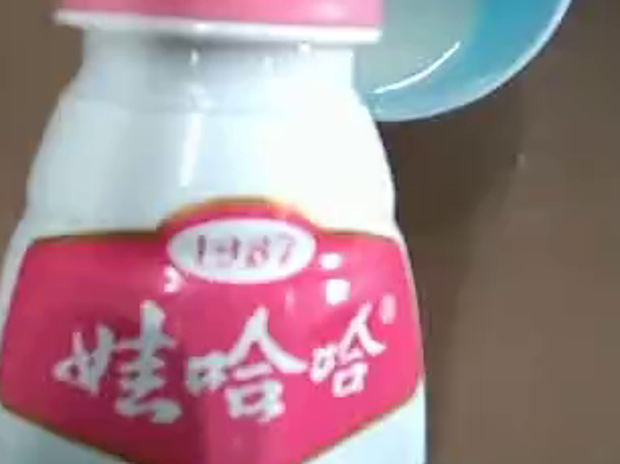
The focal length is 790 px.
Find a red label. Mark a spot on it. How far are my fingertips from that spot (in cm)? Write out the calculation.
Where the fingertips would meet: pixel (231, 420), depth ≈ 15.6 cm
Red label: pixel (209, 347), depth ≈ 7.7 cm
Ahead = object depth − fingertip depth = 7.7 − 15.6 = -7.9 cm
Right of the fingertips ≈ 0.2 cm
Down from the fingertips ≈ -3.3 cm
Distance = √(ahead² + right² + down²) = √((-7.9)² + 0.2² + (-3.3)²) = 8.6 cm
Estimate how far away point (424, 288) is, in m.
0.232
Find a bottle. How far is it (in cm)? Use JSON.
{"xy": [203, 428], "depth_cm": 7.7}
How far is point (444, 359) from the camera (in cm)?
23.1
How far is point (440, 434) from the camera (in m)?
0.231
